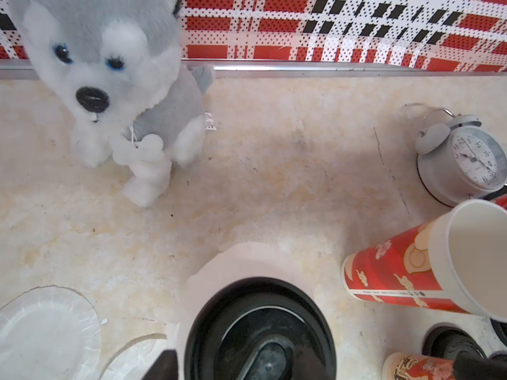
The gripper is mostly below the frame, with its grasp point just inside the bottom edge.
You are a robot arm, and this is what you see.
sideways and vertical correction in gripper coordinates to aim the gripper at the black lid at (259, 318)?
right 0.5 in, down 0.9 in
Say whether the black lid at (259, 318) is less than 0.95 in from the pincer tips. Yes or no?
no
